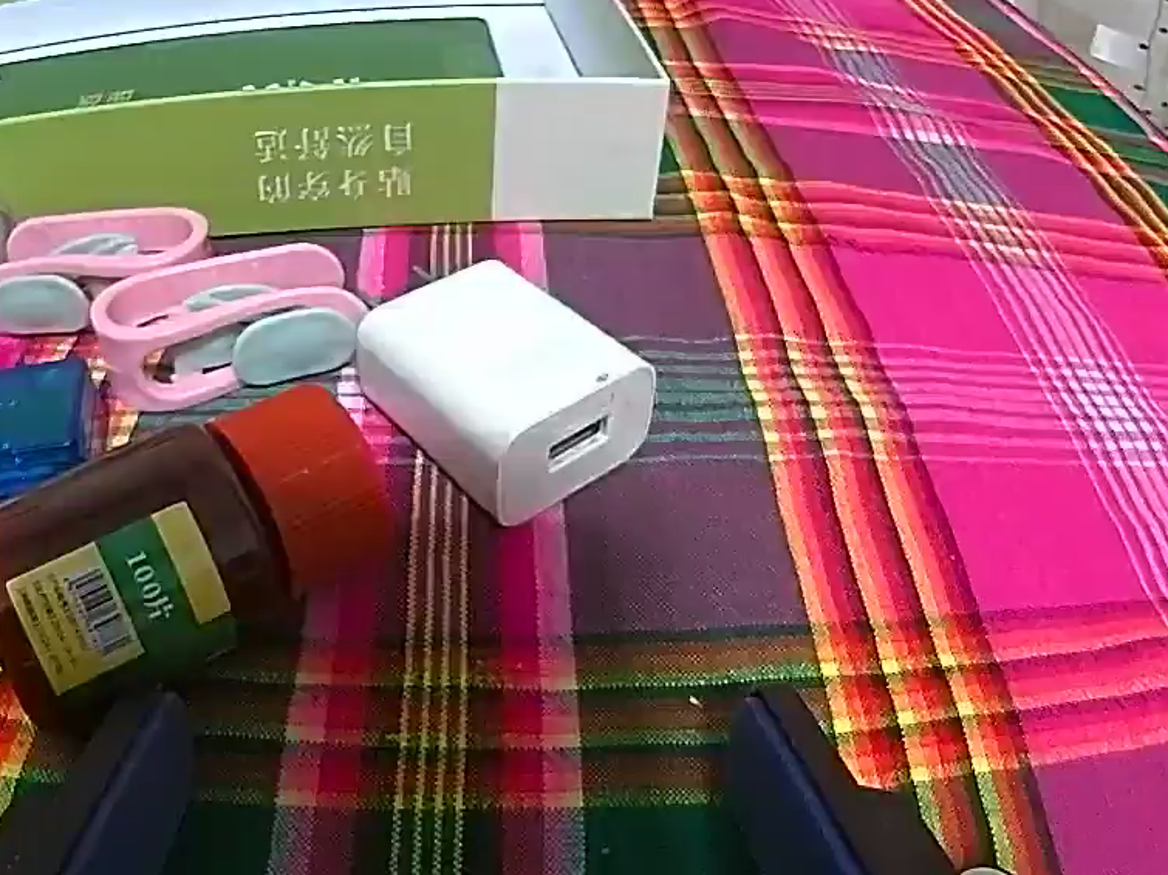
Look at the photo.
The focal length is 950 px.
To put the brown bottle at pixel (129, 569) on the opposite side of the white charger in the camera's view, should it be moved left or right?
right
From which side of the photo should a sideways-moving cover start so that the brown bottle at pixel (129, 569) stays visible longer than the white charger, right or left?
right
